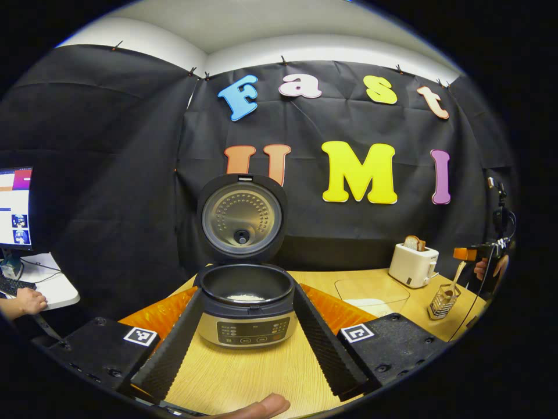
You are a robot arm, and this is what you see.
Query: How far is the spot at pixel 157,232 from where the picture was taken? (in m)
Result: 0.734 meters or so.
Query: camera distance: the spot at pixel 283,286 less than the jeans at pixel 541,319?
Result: I don't see the jeans anywhere in the frame.
Query: At which pixel can you see the rice cooker, and how far away, in m?
Result: 247,326, 0.222 meters
